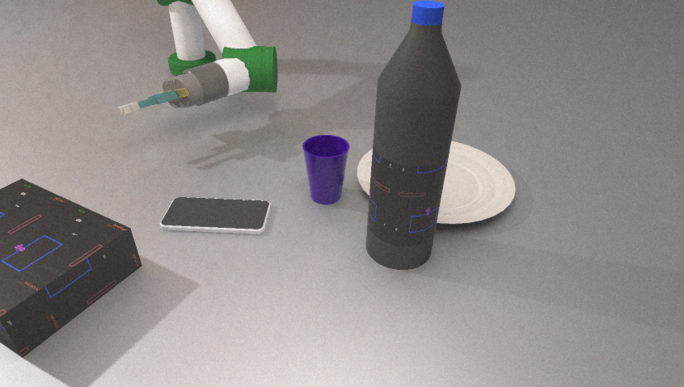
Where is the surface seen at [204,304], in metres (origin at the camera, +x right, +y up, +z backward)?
(-0.159, -0.128, -0.537)

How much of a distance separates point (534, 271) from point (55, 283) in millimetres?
555

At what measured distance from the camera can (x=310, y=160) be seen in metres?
0.655

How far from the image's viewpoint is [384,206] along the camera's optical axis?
0.545 metres

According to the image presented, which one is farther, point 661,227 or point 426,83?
point 661,227

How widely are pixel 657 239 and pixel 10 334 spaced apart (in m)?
0.795

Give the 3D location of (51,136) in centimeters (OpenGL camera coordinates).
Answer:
(-53.1, 10.3, -85.0)

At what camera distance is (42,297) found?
1.552 feet

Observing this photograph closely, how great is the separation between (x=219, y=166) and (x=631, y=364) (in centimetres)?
62.9

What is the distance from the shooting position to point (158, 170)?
766mm

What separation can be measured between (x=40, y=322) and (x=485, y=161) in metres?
0.660

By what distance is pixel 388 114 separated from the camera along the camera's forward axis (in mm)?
482

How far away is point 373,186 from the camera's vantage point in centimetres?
55.0

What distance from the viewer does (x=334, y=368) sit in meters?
0.473

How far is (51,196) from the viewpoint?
0.595 m

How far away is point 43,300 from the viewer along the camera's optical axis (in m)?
0.475

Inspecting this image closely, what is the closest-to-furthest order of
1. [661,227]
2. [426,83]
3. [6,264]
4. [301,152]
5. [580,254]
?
[426,83] → [6,264] → [580,254] → [661,227] → [301,152]

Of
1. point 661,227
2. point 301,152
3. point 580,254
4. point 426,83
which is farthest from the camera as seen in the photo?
point 301,152

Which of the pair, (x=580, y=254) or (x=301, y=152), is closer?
(x=580, y=254)

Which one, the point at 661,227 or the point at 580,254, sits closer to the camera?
the point at 580,254

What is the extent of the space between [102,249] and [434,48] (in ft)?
1.373

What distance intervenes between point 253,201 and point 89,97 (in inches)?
21.85

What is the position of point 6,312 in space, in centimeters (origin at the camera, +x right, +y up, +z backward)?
(-32.0, -11.3, -44.3)
